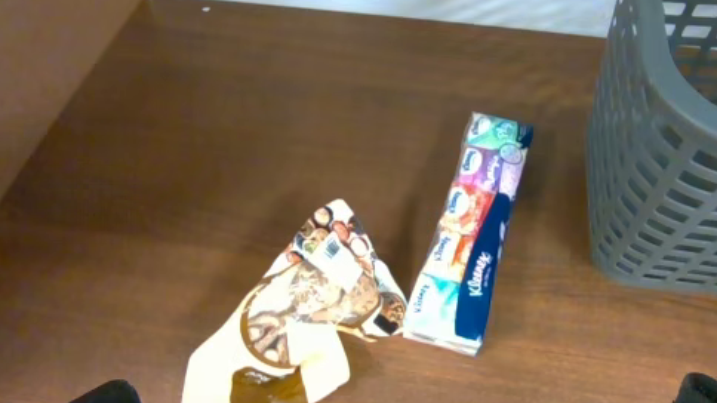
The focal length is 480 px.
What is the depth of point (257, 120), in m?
0.618
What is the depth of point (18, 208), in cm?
55.6
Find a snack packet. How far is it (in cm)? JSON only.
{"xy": [267, 366], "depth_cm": 42.3}
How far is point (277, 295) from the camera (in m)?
0.431
